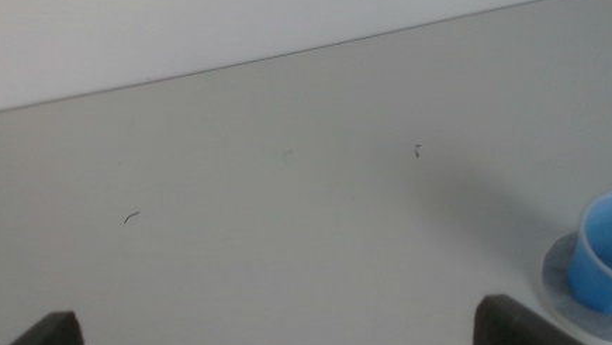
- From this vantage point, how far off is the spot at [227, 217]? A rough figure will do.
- 21in
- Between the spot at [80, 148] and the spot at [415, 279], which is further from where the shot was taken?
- the spot at [80, 148]
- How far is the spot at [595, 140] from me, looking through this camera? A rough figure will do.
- 22in
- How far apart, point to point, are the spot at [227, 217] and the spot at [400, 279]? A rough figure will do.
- 6in
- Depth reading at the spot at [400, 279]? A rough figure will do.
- 20in
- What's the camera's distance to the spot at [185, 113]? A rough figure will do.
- 24in
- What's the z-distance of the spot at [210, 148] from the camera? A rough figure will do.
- 23in
